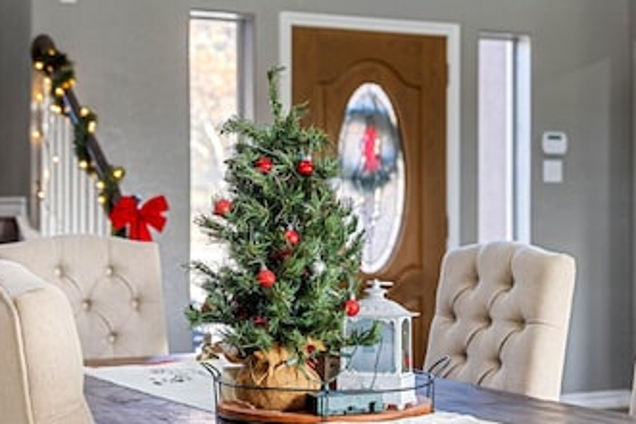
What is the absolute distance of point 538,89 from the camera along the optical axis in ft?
26.1

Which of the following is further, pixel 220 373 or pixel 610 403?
pixel 610 403

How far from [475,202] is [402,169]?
19.0 inches

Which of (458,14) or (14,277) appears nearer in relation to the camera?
(14,277)

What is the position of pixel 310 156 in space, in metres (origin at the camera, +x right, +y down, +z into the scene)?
(-0.01, -0.11, 2.77)

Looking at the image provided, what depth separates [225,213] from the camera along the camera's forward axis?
273 cm

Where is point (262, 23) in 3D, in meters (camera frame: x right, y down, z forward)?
(-0.27, -0.92, 7.17)

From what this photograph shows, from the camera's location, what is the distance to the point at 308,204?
271cm

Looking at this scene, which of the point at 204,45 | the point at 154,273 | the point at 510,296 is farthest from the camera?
the point at 204,45

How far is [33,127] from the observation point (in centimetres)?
675

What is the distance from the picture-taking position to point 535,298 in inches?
136

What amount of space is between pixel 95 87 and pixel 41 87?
0.32m

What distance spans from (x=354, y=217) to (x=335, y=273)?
5.5 inches

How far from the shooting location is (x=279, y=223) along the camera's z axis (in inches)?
107

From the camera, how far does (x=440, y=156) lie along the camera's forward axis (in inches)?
301

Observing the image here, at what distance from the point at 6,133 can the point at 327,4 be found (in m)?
1.77

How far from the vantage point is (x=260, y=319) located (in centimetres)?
271

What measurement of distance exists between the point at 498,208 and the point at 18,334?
6206mm

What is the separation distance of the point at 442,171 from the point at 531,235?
67 cm

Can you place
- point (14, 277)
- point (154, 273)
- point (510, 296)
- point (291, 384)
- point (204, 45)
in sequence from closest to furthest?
point (14, 277)
point (291, 384)
point (510, 296)
point (154, 273)
point (204, 45)

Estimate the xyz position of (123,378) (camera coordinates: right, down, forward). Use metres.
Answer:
(-0.46, 0.40, 3.50)

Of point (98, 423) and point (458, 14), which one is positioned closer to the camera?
point (98, 423)

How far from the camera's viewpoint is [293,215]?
272 cm
